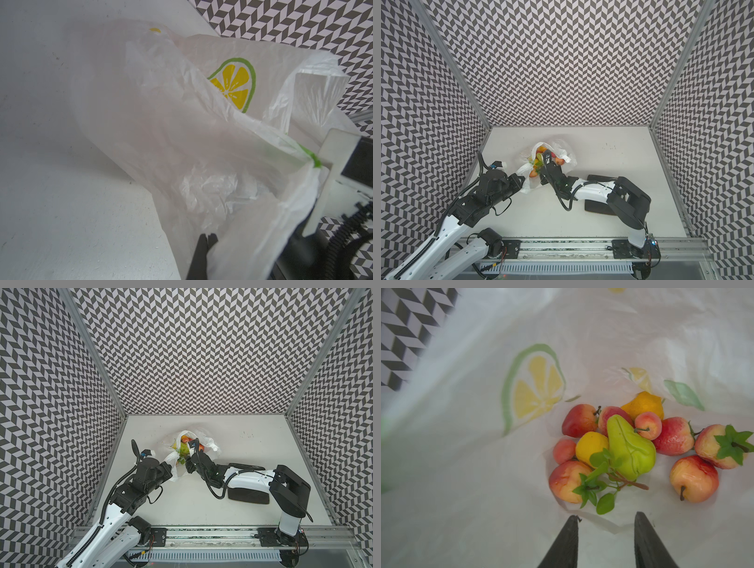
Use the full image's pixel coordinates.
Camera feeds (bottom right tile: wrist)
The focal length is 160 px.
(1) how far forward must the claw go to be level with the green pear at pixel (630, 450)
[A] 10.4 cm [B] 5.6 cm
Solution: [A]
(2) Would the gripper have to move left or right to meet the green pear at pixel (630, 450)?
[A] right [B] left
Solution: [A]
